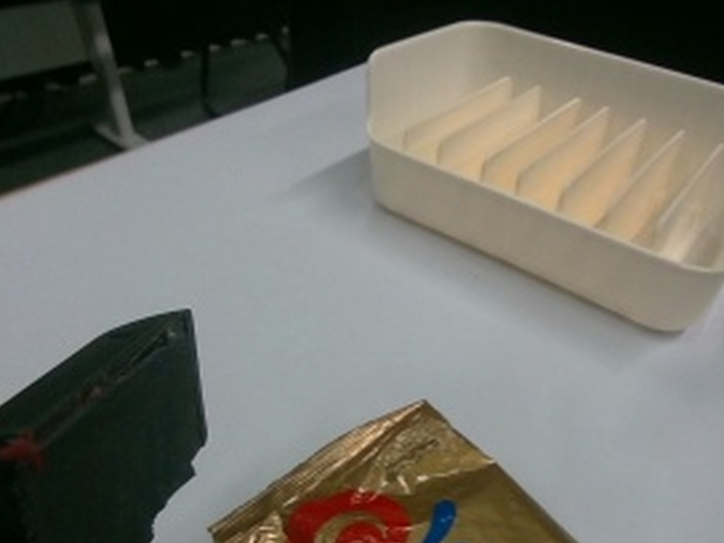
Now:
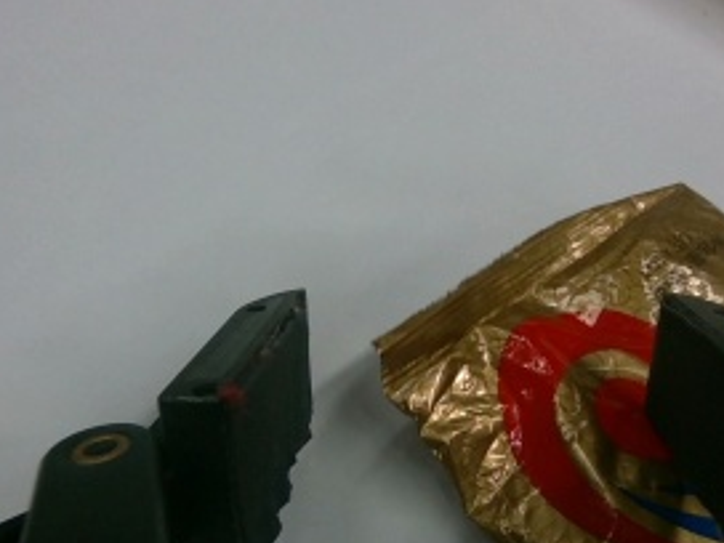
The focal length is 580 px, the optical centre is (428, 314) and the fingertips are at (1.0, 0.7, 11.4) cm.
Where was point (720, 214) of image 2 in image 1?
[443, 419]
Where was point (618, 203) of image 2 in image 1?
[382, 418]
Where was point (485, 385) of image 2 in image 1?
out of view
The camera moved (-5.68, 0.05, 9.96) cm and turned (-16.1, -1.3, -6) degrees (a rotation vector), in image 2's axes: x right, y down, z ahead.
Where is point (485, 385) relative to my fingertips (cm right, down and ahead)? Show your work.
Same point in image 1: out of view, so can't triangulate
Depth by eye ≈ 9.8 cm
Right of the camera = (x - centre x) × depth / focal length = (485 - 428) × 9.8 / 580 = 1.0 cm
Down from the camera = (y - centre y) × depth / focal length = (385 - 314) × 9.8 / 580 = 1.2 cm
Offset = (right, down, depth) - fingertips = (1.0, 1.2, 9.8) - (1.0, 0.7, 11.4) = (0.0, 0.5, -1.6) cm
Would the fingertips close on that exact spot? yes
